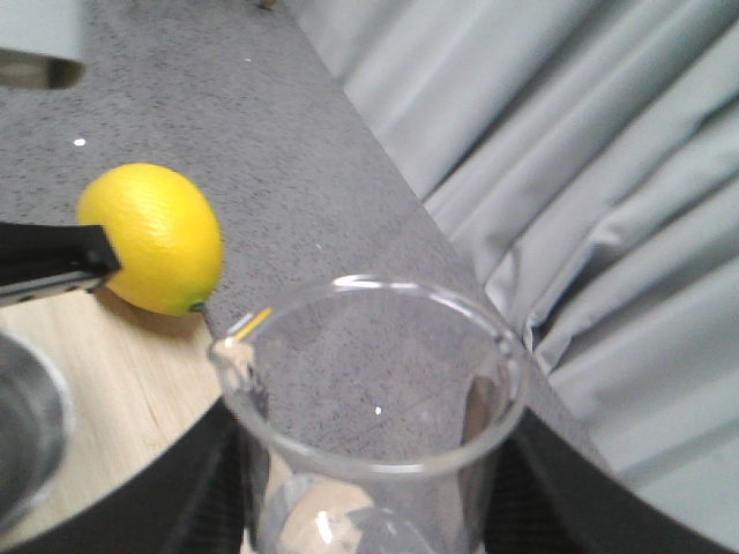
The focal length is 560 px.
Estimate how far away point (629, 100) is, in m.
0.49
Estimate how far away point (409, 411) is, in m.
0.12
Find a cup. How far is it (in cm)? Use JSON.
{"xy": [375, 391], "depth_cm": 12.1}
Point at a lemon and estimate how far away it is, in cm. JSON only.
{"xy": [159, 222], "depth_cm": 27.4}
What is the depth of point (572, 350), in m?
0.55
